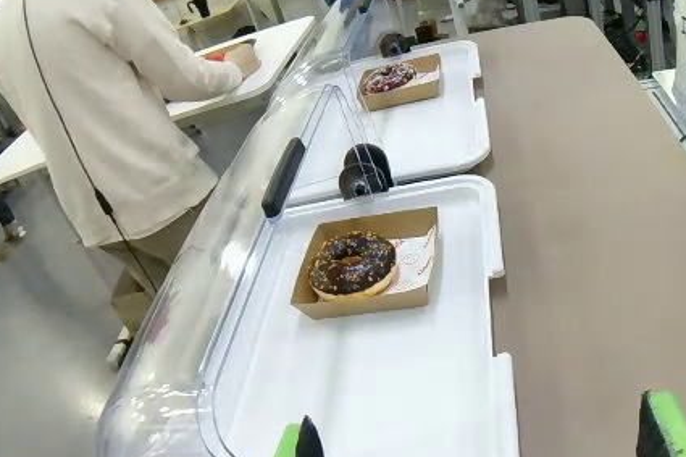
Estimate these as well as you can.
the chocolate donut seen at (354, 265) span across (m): 0.091
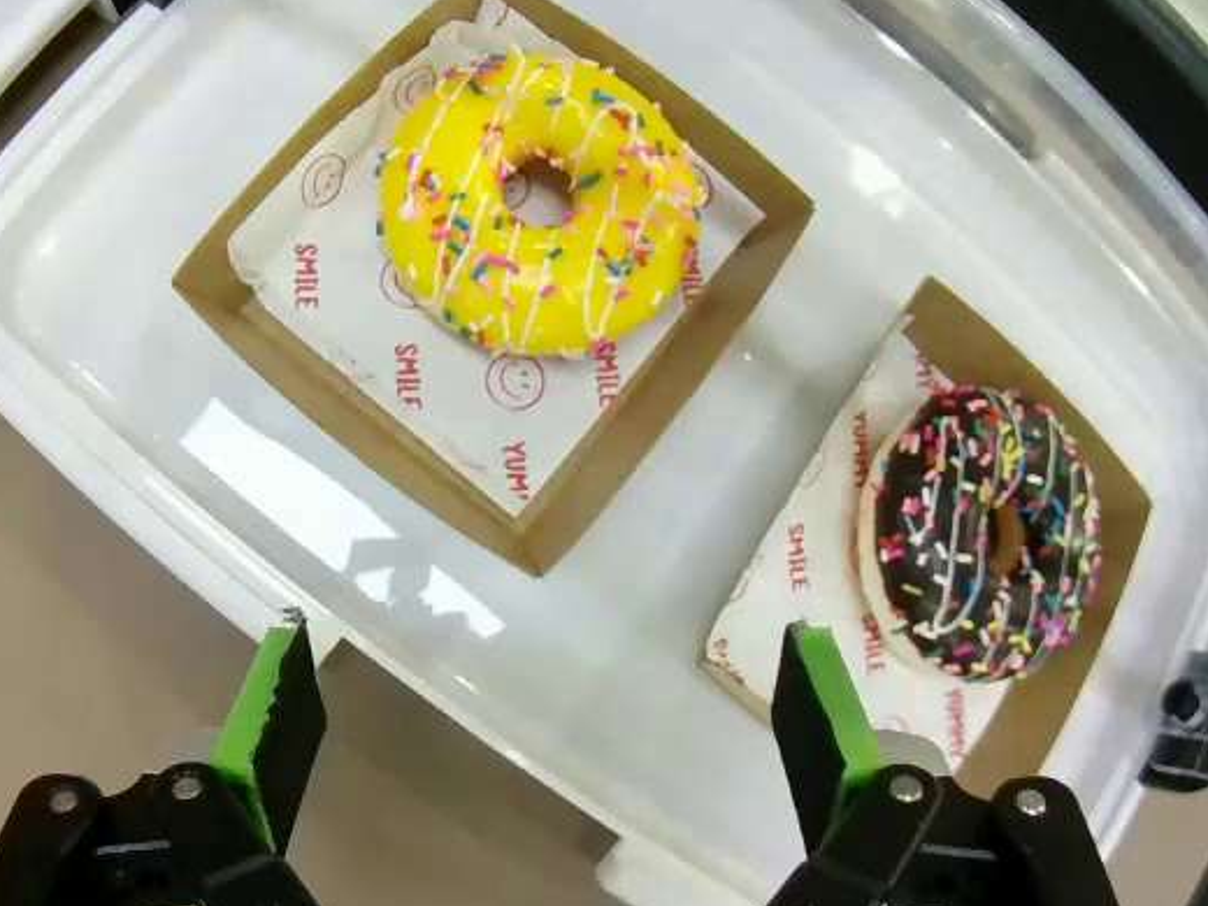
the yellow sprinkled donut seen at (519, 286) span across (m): 0.090
